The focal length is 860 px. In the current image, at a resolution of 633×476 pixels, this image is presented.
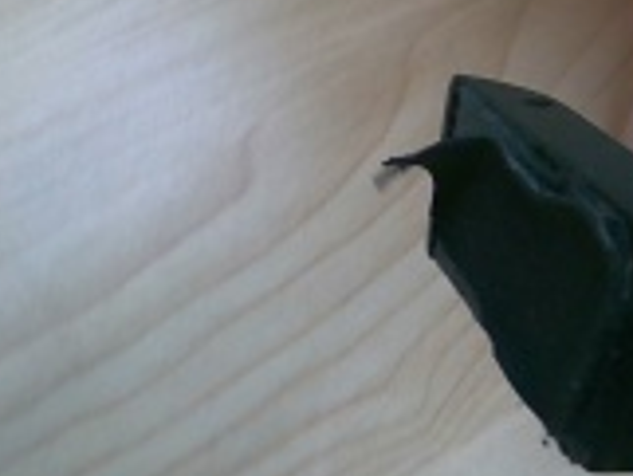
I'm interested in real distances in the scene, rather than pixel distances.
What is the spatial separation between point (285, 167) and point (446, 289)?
1.85 inches

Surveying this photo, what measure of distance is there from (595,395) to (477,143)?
3.1 centimetres

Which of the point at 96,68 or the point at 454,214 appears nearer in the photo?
the point at 454,214

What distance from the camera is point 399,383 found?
0.655ft

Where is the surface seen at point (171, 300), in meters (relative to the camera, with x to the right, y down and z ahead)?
(-0.033, 0.014, 0.192)

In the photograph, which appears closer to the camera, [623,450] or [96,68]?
[623,450]

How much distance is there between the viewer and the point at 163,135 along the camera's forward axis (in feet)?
0.678

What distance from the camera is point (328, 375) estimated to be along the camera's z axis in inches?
7.71

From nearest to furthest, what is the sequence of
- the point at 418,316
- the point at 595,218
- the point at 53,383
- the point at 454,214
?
the point at 595,218 → the point at 454,214 → the point at 53,383 → the point at 418,316

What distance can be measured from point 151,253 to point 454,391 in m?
0.074

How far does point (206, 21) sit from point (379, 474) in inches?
4.66

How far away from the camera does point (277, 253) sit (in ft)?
0.667

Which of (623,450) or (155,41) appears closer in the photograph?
(623,450)

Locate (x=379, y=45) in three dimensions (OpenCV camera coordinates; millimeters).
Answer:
(16, -52, 233)

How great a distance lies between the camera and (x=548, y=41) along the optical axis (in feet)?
0.816

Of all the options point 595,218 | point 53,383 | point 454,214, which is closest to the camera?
point 595,218

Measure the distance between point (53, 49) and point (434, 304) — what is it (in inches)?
4.41

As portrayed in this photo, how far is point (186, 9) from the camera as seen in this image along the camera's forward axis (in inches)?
8.74

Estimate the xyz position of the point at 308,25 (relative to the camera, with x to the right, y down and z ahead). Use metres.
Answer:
(-0.002, -0.057, 0.230)

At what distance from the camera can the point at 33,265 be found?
0.610ft

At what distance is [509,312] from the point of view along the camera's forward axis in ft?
0.327

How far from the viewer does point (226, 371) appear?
7.47 inches

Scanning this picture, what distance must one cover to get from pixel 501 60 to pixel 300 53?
2.18 inches
